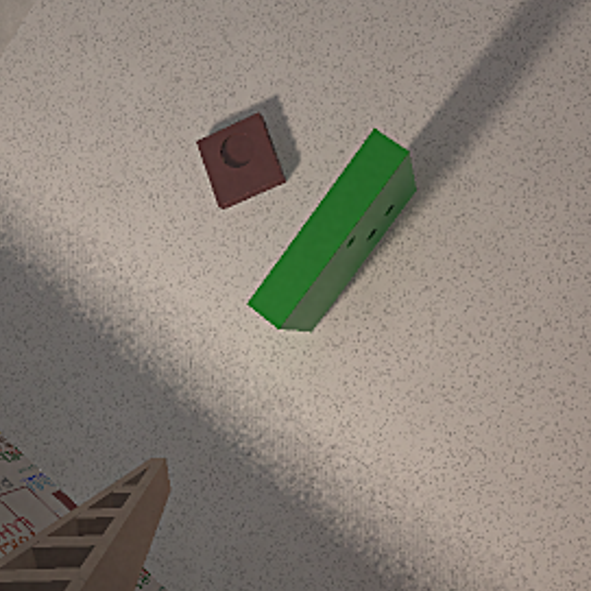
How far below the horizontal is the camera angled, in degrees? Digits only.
73
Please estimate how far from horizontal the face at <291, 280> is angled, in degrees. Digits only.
0
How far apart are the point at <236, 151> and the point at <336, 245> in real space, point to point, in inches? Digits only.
8.0
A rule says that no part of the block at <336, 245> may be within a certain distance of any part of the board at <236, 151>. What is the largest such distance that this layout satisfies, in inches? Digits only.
3.2
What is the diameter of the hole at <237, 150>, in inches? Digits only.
1.5
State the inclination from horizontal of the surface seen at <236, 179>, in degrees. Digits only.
1
